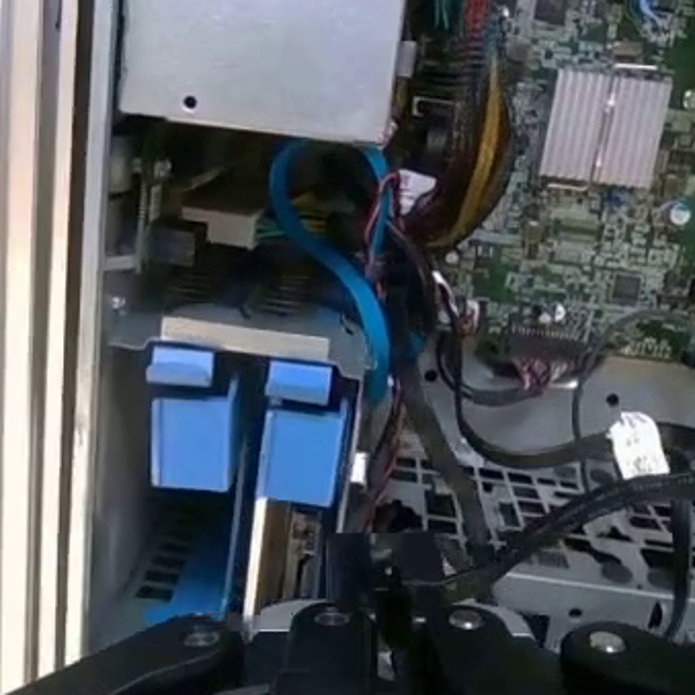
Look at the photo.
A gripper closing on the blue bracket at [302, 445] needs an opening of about 2.1 centimetres.
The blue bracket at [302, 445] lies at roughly 21.5 centimetres from the camera.
